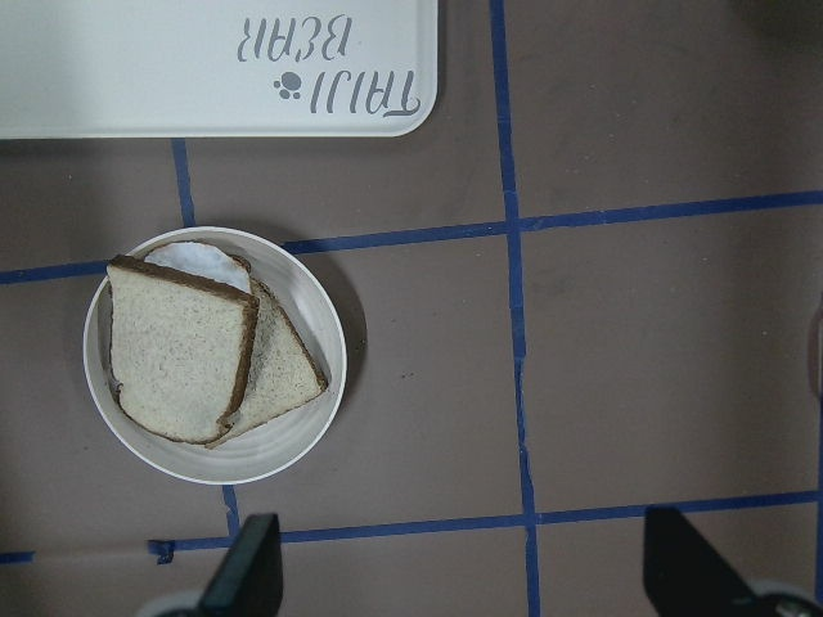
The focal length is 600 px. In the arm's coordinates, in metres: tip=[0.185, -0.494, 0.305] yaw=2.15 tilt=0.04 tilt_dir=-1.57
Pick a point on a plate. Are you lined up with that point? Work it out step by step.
Plate: at (261, 453)
Spot straight below the gripper: (442, 346)
Gap right in the image ≈ -0.145 m
Gap up in the image ≈ -0.082 m
Image right, in the arm's axes = (cos(yaw), sin(yaw)) = (cos(2.15), sin(2.15)) = (-0.547, 0.837)
Image up, in the arm's axes = (-sin(yaw), cos(yaw)) = (-0.837, -0.547)
Move = gap right * image right + gap up * image up = -0.145 * (-0.547, 0.837) + (-0.082) * (-0.837, -0.547) = (0.148, -0.077) m
Goal = tip + move = (0.185, -0.494) + (0.148, -0.077) = (0.333, -0.571) m
Distance to move = sqrt(0.148^2 + (-0.077)^2) = 0.167 m
Lined up (within 0.02 m)? 0.167 >= 0.02, so no
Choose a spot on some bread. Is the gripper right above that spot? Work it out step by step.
Bread: at (181, 324)
Spot straight below the gripper: (442, 346)
Gap right in the image ≈ -0.186 m
Gap up in the image ≈ 0.026 m
Image right, in the arm's axes = (cos(yaw), sin(yaw)) = (cos(2.15), sin(2.15)) = (-0.547, 0.837)
Image up, in the arm's axes = (-sin(yaw), cos(yaw)) = (-0.837, -0.547)
Move = gap right * image right + gap up * image up = -0.186 * (-0.547, 0.837) + 0.026 * (-0.837, -0.547) = (0.080, -0.170) m
Goal = tip + move = (0.185, -0.494) + (0.080, -0.170) = (0.265, -0.664) m
Distance to move = sqrt(0.080^2 + (-0.170)^2) = 0.188 m
Lined up (within 0.02 m)? 0.188 >= 0.02, so no
